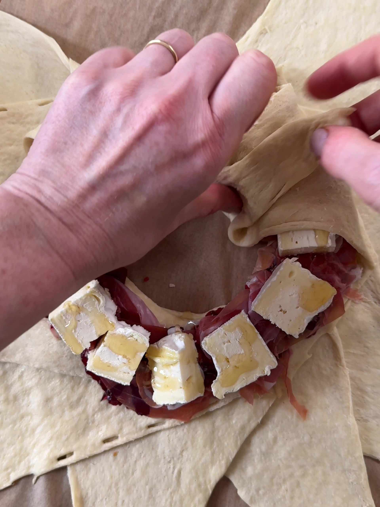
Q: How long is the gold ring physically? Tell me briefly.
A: It's 1.7 centimetres long.
